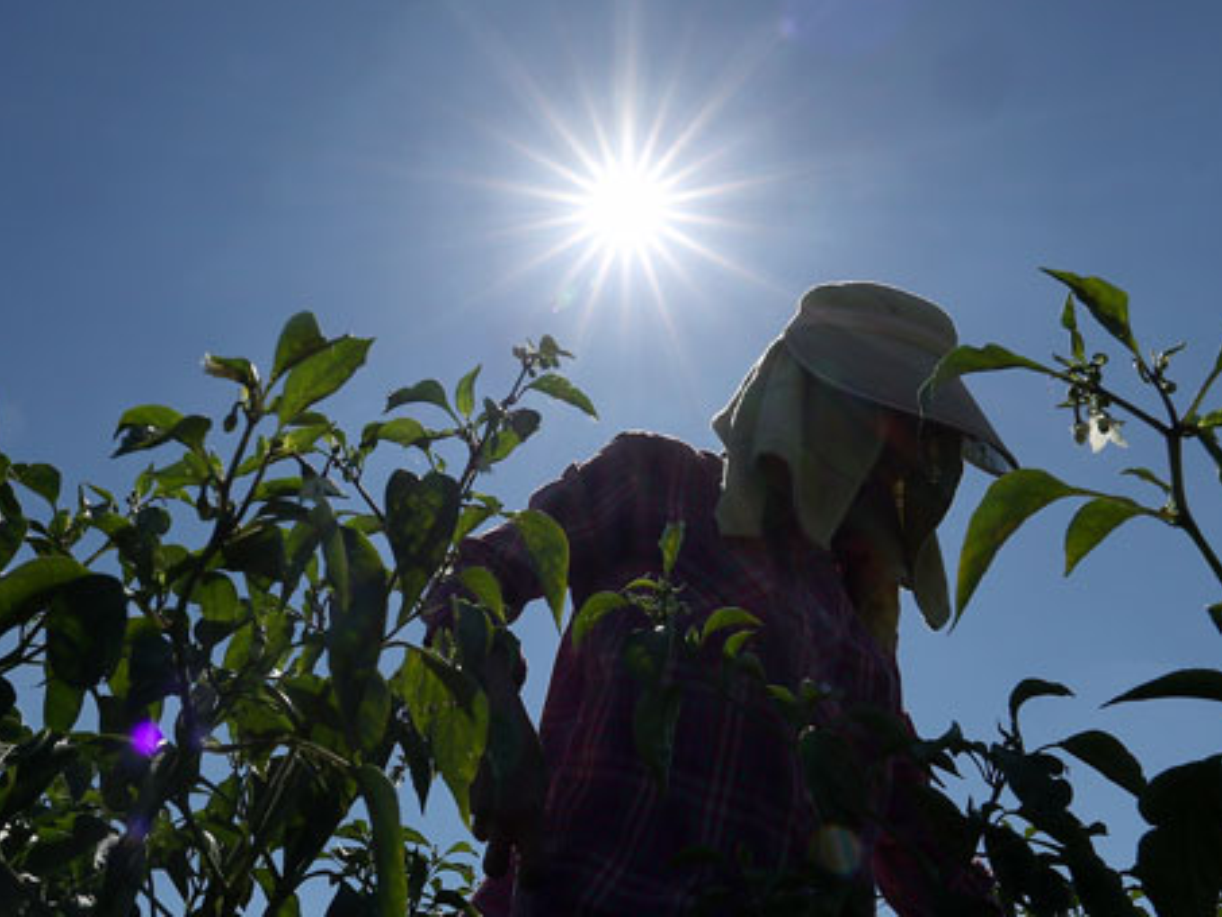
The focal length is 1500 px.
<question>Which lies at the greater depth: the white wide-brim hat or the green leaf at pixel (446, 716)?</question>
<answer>the white wide-brim hat</answer>
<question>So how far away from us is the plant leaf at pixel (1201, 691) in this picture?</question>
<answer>0.76 meters</answer>
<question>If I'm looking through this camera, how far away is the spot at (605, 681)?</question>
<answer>1.50 meters</answer>
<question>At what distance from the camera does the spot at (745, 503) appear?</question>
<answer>1.66 meters</answer>
